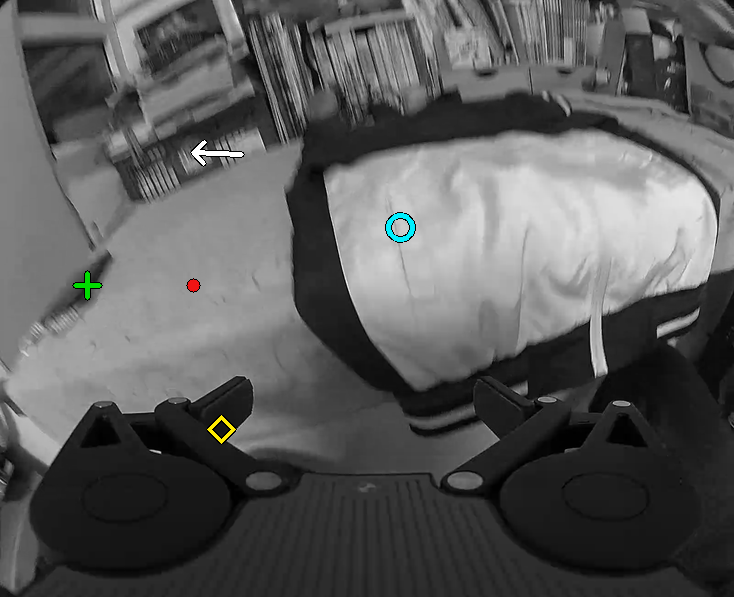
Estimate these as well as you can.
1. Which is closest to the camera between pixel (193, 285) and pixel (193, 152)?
Looks like pixel (193, 285).
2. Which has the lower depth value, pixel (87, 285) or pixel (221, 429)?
That's pixel (221, 429).
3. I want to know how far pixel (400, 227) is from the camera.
I'd say 23.8 centimeters.
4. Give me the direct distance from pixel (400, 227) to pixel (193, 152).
About 57.5 centimeters apart.
